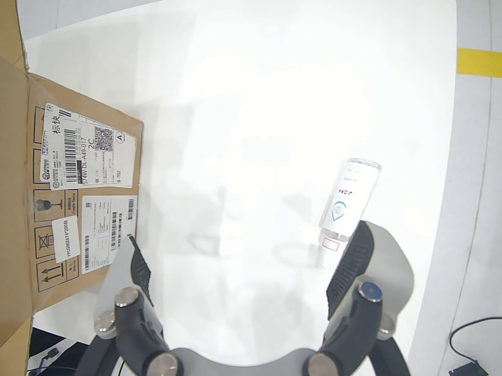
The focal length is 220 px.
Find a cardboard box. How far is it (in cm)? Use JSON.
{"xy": [14, 257], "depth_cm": 18.4}
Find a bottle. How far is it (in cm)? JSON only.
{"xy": [349, 198], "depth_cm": 24.7}
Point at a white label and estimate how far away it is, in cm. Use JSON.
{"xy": [108, 218], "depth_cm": 29.0}
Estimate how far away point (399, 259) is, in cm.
8.1
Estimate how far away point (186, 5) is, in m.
0.29
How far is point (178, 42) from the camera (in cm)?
30.0
